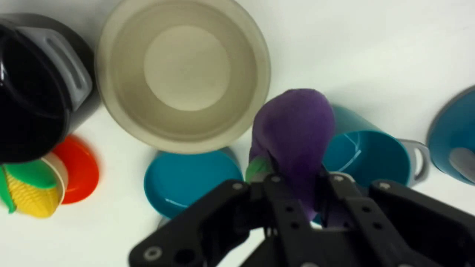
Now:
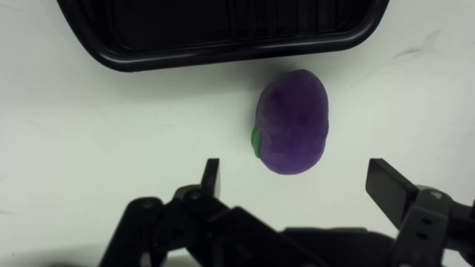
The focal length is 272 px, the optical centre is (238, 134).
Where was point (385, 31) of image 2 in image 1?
out of view
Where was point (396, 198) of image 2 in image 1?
on the gripper
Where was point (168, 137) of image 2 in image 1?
out of view
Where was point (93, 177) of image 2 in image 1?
out of view
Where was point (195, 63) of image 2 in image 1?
out of view
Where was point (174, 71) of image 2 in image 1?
out of view
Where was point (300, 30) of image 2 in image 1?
out of view
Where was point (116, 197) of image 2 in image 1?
out of view
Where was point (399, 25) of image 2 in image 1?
out of view
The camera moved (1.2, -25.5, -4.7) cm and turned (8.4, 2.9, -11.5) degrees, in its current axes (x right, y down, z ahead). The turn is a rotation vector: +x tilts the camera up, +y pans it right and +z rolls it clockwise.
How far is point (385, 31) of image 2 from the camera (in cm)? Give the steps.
Match in image 1: out of view, so can't triangulate
Depth by eye ≈ 24.5 cm
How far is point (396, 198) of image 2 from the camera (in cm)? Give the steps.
Match in image 1: it moves with the camera, so can't triangulate
Depth by eye ≈ 12.9 cm
